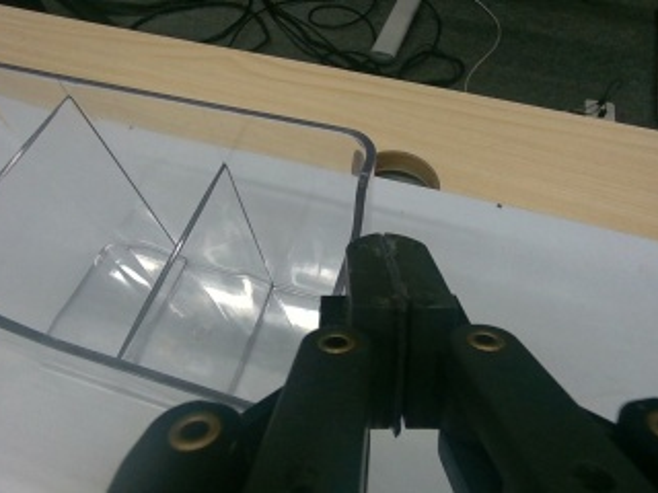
What's the distance to the spot at (391, 206) from the camera position? -> 21.2 cm
What distance separates the spot at (428, 454) from the camera? -> 15.9 cm
how much further back is the spot at (449, 77) compared to the spot at (171, 362) -> 99.2 cm
Say the depth of the spot at (128, 428). -> 17.0 cm
What is the Euclidean distance between the spot at (171, 362) and the spot at (202, 272)? -> 4.1 cm
Give me the range from the camera to the spot at (545, 237). -> 19.9 cm
How far away from the viewer does the spot at (202, 272) sit? -> 20.2 cm
